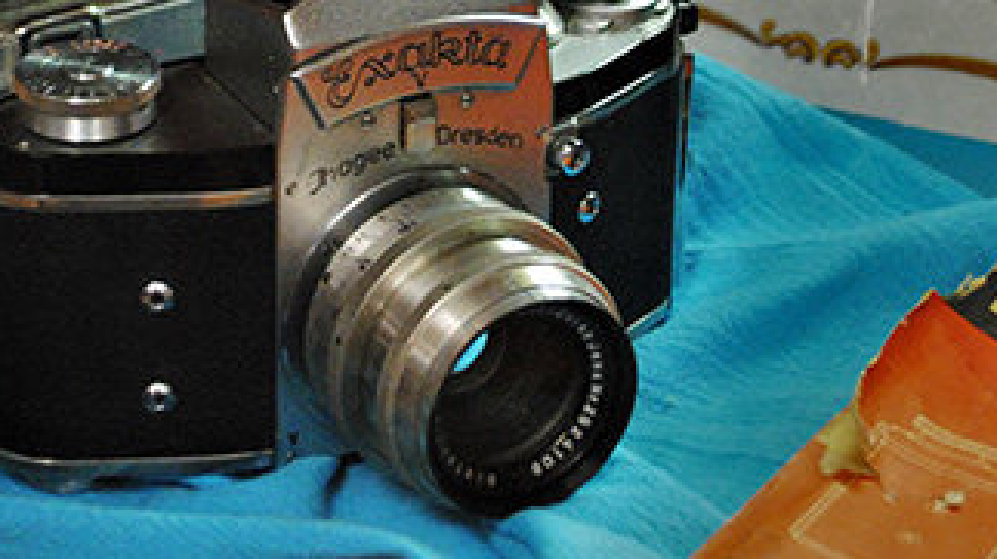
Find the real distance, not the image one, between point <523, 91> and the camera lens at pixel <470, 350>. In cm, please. 4.7cm
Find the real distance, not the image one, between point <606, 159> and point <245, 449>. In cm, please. 8.7cm
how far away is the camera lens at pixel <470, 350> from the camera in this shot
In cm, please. 68.5cm
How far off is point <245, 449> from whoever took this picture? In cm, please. 69.4cm
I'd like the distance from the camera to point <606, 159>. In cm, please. 71.9cm
